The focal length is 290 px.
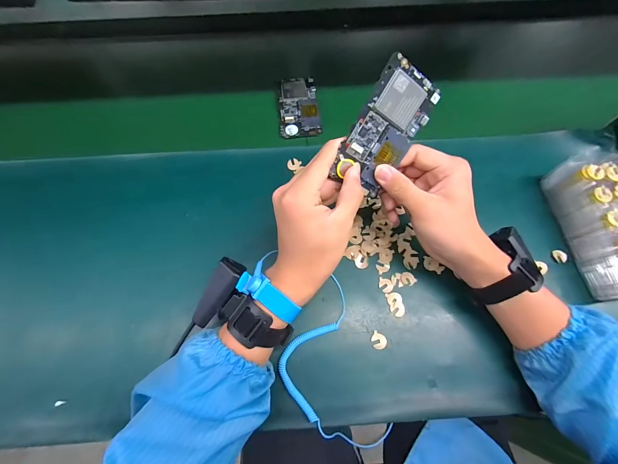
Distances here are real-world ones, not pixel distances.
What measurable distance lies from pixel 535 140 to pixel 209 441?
57.9cm

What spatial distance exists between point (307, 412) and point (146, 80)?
27.17 inches

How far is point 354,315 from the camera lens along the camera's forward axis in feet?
1.140

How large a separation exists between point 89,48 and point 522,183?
3.164ft

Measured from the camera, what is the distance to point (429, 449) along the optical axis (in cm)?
44.0

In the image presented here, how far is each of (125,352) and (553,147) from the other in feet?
2.123

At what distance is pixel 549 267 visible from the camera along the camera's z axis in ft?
1.218

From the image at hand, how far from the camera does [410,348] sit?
13.12 inches

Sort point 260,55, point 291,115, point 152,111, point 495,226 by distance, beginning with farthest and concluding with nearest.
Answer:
point 260,55, point 152,111, point 291,115, point 495,226

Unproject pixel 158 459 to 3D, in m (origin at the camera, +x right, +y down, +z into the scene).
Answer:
(-0.129, 0.194, 0.246)

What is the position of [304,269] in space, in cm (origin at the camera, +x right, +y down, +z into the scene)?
(-0.4, 3.5, 27.1)

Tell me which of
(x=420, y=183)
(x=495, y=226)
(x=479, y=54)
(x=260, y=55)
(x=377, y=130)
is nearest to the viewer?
(x=377, y=130)

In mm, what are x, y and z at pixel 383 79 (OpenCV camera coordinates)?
(69, -143, 269)

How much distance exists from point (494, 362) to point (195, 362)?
1.064 ft

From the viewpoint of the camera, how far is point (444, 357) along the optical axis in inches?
13.07

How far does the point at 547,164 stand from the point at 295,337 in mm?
442

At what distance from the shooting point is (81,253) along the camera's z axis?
1.310 ft

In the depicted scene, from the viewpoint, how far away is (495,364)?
32.9 cm

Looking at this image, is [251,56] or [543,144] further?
[251,56]

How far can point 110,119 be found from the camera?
1.767 feet

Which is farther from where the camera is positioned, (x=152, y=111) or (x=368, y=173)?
(x=152, y=111)

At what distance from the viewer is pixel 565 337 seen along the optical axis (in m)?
0.273

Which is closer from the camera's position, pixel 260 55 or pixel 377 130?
pixel 377 130
